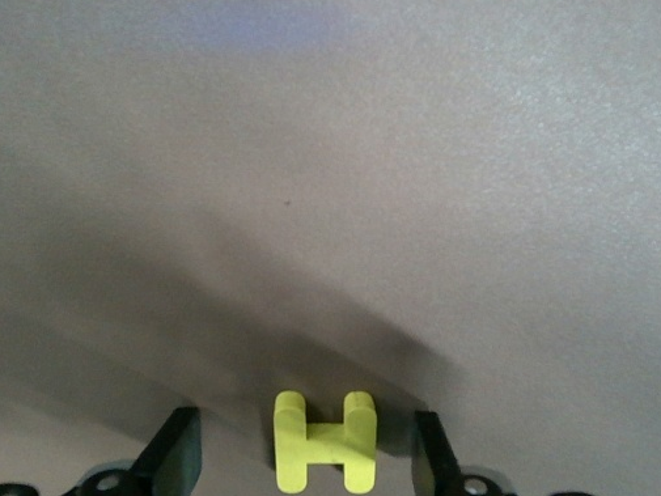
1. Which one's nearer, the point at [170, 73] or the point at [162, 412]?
point at [170, 73]
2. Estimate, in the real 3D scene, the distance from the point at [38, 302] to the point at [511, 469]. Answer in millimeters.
148
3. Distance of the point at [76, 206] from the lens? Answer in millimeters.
129
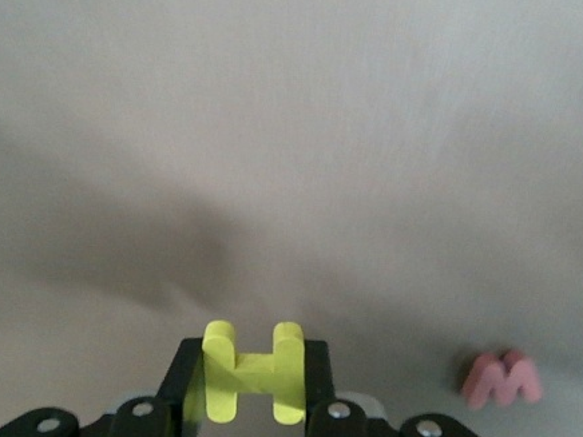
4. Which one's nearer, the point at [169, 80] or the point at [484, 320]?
point at [169, 80]
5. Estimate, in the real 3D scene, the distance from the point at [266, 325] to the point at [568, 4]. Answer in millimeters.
176
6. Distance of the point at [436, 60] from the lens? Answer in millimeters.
195
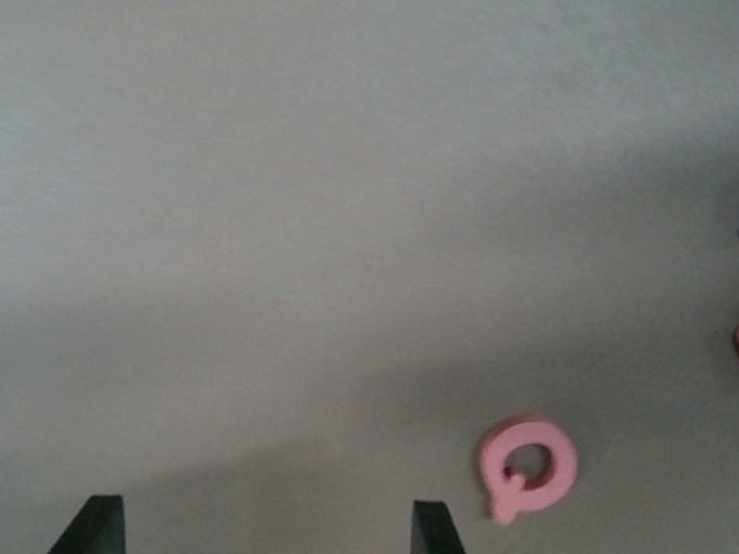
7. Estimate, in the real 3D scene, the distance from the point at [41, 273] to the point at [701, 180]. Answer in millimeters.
227
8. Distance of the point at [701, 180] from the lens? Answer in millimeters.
249
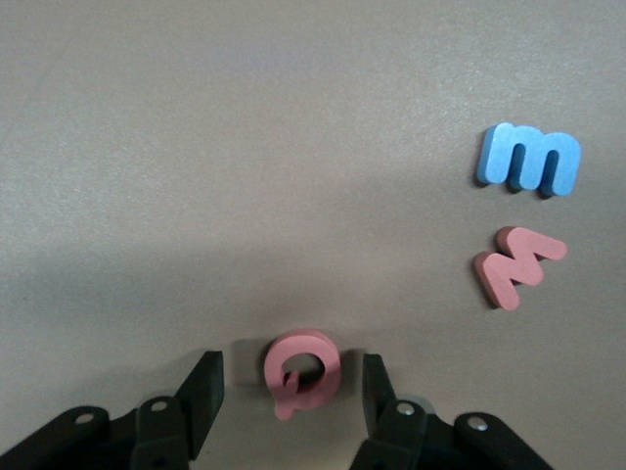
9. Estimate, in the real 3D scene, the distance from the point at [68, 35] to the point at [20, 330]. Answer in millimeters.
122
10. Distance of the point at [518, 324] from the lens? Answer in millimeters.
163
